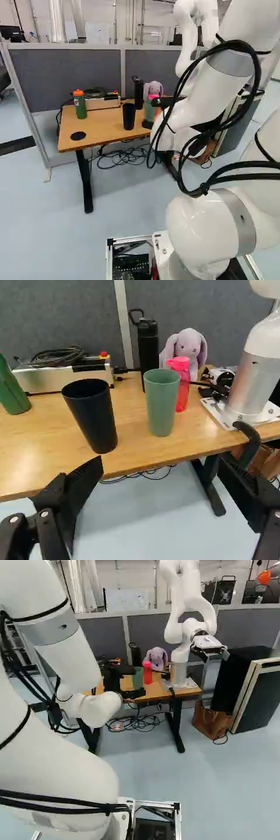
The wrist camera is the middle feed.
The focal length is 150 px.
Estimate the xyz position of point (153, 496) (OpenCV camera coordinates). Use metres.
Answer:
(0.092, 0.511, 0.950)

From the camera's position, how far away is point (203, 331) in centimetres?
78.8

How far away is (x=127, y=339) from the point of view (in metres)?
0.752

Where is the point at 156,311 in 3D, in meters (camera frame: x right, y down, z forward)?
(0.079, -0.510, 0.703)

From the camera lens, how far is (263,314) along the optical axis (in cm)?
77.0

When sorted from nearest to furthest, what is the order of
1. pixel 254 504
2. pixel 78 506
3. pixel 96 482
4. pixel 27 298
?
1. pixel 254 504
2. pixel 78 506
3. pixel 96 482
4. pixel 27 298

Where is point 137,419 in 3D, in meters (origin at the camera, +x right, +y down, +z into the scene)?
(-0.008, -0.002, 0.495)

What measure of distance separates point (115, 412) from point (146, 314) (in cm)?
51.2

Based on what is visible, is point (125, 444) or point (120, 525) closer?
point (125, 444)

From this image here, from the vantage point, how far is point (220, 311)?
737 millimetres

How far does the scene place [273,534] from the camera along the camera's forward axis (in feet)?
0.246

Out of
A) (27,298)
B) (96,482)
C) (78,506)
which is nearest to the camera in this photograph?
(78,506)

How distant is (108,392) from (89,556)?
35.48 inches

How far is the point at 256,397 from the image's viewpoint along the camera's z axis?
0.399m

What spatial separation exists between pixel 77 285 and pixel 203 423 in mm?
718

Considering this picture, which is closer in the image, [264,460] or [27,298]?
[27,298]

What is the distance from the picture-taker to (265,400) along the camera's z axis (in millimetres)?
403

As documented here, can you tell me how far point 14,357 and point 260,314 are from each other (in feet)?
4.190

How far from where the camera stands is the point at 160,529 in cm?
80.3

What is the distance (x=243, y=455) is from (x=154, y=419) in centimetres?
28.3

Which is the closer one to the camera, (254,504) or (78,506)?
(254,504)

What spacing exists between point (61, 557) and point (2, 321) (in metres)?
0.906

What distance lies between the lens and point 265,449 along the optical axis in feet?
2.642
